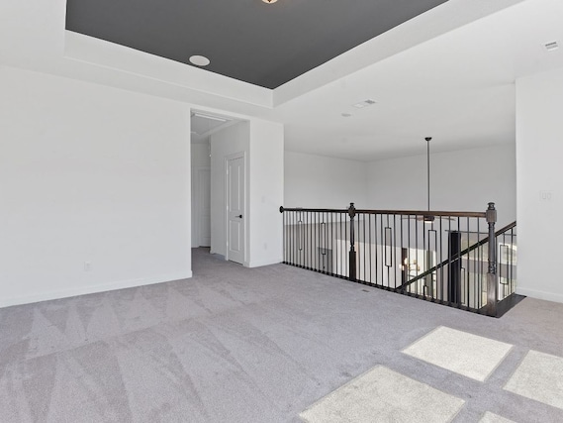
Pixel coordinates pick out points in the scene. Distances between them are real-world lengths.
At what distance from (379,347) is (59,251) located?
3.69m

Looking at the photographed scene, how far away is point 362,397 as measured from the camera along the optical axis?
5.97 ft

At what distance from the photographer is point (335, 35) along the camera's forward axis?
131 inches

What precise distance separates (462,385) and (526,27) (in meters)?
2.92

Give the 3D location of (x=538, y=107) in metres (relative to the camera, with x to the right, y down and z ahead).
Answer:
(2.98, -1.20, 3.62)

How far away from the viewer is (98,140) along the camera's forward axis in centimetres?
390

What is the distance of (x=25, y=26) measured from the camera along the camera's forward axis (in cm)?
264

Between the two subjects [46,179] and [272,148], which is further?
[272,148]

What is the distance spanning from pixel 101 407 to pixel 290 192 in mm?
7858

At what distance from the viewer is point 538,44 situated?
2.95 m

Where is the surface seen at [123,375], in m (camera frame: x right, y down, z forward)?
(-1.05, 1.09, 2.04)

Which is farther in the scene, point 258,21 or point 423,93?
point 423,93

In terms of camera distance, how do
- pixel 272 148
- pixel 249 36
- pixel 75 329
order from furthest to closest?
pixel 272 148 > pixel 249 36 > pixel 75 329

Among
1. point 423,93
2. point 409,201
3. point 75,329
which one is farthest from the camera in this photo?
point 409,201

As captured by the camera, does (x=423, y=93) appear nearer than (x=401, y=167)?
Yes

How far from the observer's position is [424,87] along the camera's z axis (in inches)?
159

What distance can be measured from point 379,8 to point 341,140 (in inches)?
182

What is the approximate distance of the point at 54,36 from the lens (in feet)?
9.26

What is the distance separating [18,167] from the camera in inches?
135

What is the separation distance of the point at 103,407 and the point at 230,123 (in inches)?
194

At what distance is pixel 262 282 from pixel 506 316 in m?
2.82

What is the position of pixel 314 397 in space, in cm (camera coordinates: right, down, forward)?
(19, 110, 183)

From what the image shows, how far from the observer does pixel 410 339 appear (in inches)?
102
